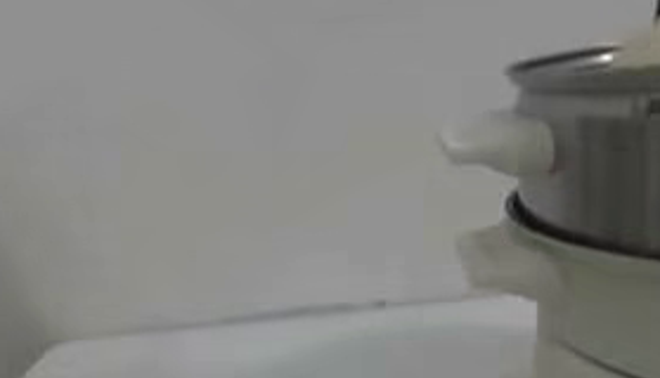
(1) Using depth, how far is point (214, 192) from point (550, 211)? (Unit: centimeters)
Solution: Estimated: 40.8 centimeters.
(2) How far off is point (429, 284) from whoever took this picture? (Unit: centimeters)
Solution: 73.1 centimeters.
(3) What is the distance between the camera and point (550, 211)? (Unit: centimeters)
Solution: 36.6 centimeters.
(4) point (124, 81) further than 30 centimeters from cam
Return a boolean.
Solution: True
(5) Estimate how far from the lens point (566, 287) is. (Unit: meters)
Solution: It's about 0.358 meters away.
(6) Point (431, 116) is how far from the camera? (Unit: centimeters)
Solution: About 70.5 centimeters.
